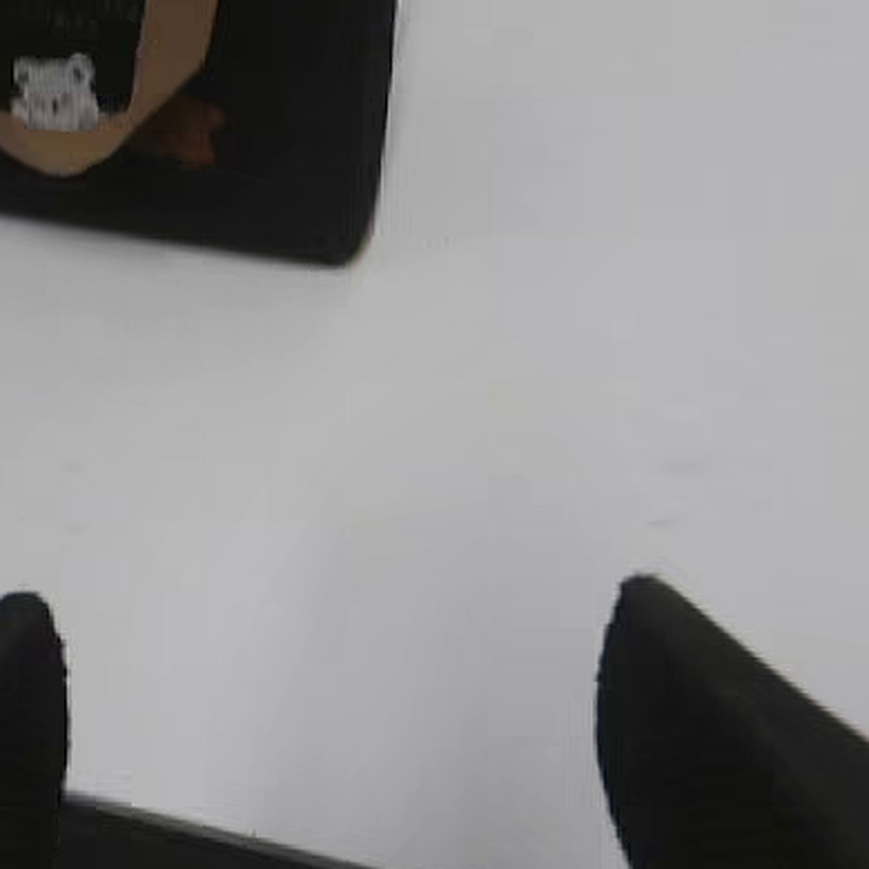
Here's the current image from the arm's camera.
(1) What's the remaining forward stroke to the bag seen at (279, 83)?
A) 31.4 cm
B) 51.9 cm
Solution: A
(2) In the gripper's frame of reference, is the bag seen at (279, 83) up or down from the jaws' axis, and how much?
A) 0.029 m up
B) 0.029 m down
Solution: A
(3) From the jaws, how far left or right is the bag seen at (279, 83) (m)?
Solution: 0.016 m to the left
